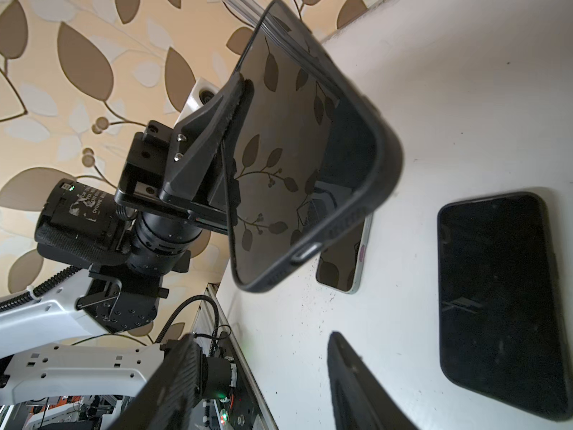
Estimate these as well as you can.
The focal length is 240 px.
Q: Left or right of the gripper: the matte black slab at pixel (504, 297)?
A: Right.
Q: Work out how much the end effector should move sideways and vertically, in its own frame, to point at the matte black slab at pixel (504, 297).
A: Right 7.6 in and down 2.2 in.
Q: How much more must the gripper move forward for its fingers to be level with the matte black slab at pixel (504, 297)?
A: 3.0 in.
